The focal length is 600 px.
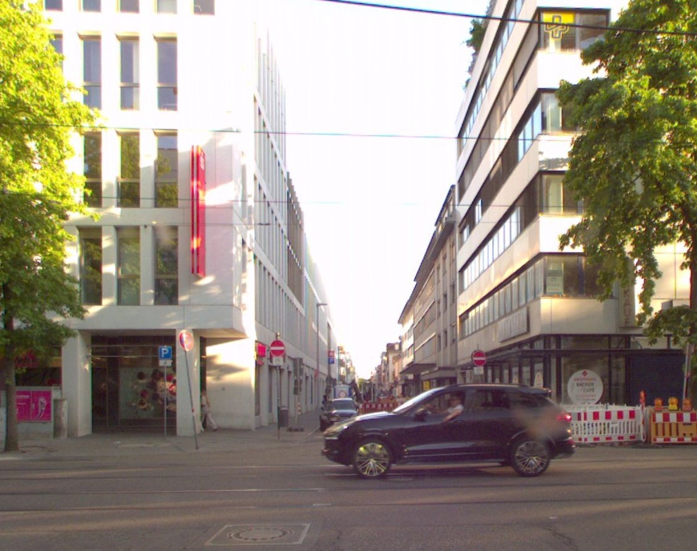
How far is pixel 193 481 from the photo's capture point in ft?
34.0

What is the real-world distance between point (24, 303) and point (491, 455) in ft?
46.4

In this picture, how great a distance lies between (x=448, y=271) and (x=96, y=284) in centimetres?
2928

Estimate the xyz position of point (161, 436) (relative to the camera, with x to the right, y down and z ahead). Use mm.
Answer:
(-6605, 5683, 21299)

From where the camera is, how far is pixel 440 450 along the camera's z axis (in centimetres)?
1040

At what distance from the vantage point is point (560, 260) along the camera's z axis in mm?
22842

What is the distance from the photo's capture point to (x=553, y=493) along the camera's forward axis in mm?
8344

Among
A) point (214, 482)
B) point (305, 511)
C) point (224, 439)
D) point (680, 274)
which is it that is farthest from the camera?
point (680, 274)

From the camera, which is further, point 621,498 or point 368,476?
point 368,476

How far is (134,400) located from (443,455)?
18230 millimetres

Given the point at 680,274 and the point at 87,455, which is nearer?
the point at 87,455

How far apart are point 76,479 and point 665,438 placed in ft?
48.8

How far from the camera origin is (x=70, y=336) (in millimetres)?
18458

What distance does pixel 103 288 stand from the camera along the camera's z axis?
2229 centimetres

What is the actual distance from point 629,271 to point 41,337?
17795 mm

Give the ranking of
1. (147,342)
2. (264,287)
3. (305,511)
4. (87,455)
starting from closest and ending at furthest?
1. (305,511)
2. (87,455)
3. (147,342)
4. (264,287)

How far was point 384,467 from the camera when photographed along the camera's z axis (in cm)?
1030

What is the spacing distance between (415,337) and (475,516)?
72.3m

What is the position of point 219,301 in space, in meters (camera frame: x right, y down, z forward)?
(-4.52, 0.99, 22.11)

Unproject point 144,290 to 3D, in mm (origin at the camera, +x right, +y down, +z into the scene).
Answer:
(-7189, 625, 22247)

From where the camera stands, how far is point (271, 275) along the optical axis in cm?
3118

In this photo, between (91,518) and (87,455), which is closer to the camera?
(91,518)

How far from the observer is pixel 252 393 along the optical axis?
24.9 metres
